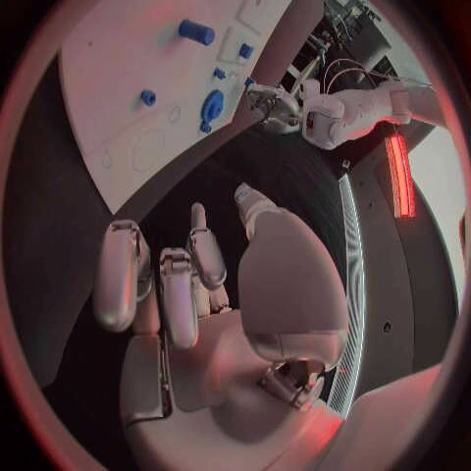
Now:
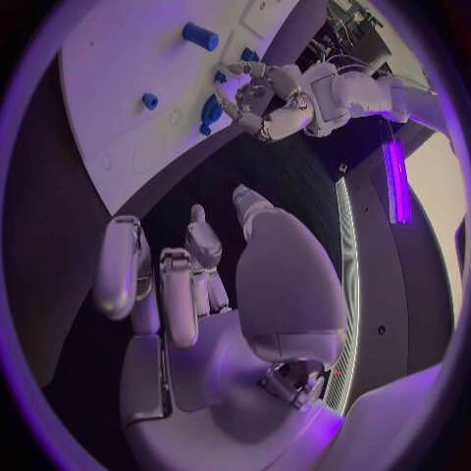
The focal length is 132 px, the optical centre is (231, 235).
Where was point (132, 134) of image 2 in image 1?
[131, 132]
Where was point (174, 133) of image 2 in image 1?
[173, 131]
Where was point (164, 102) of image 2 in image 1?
[162, 99]
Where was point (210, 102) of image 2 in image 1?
[210, 99]
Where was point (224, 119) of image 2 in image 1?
[224, 116]
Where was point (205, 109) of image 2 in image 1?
[205, 106]
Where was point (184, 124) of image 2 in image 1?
[184, 121]
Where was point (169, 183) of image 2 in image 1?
[170, 182]
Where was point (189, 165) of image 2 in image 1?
[191, 164]
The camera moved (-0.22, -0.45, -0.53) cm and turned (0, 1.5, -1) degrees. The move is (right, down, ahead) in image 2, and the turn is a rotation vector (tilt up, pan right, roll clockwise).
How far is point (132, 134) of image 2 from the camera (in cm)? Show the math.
In image 1: (131, 132)
Lens distortion: too large to triangulate
Depth ≈ 12.2 cm
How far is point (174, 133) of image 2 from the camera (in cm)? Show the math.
In image 1: (173, 131)
Lens distortion: too large to triangulate
Depth ≈ 19.6 cm
